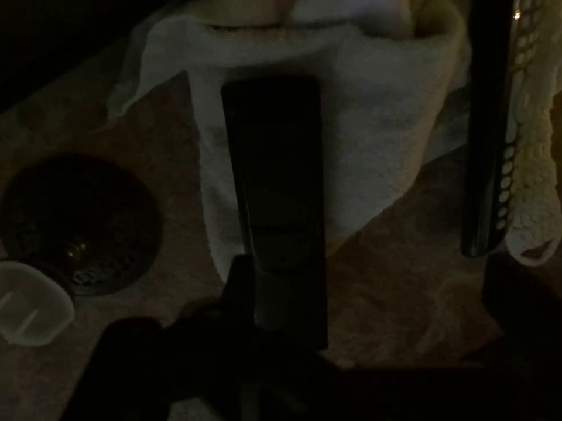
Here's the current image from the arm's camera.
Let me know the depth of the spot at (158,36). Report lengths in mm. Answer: 203 millimeters
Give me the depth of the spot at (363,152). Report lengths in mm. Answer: 224 millimeters
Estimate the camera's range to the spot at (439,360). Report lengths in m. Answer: 0.343 meters
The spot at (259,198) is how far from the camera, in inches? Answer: 9.5 inches
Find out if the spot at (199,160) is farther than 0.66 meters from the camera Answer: No
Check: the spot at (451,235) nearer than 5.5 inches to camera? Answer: No
